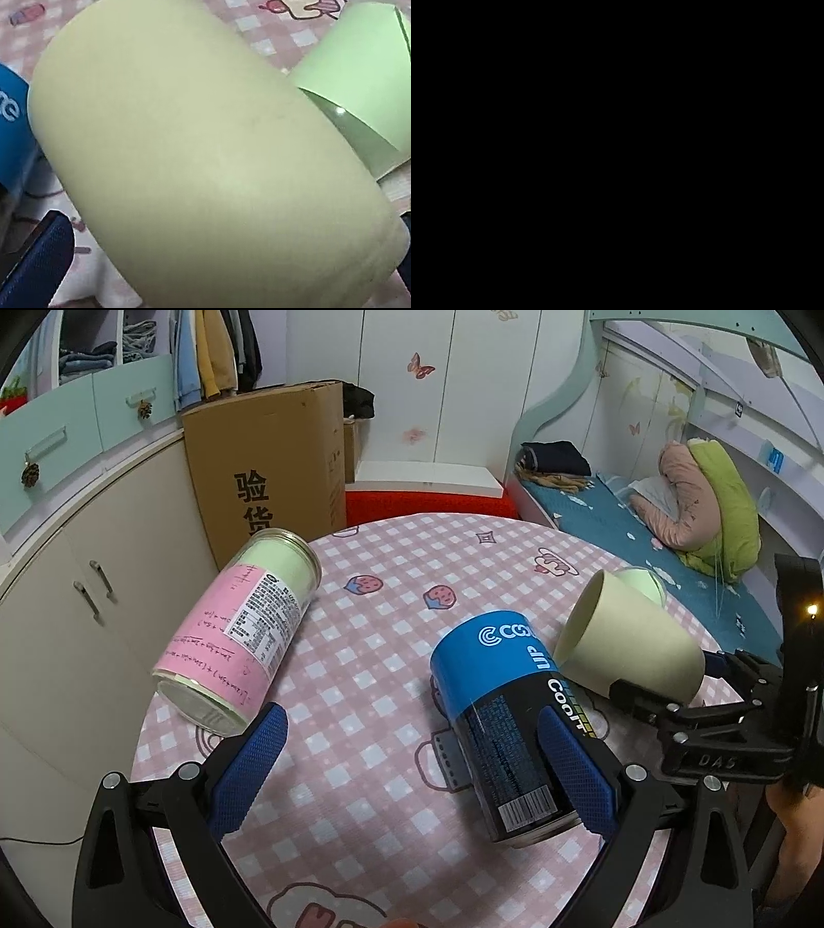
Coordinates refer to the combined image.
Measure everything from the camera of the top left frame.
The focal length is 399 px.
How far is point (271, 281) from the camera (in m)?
0.07
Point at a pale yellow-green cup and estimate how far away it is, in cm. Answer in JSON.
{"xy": [211, 182], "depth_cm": 8.0}
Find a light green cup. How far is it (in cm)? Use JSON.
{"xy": [378, 85], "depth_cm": 11.7}
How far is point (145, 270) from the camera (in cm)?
8.3
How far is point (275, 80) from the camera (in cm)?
10.1
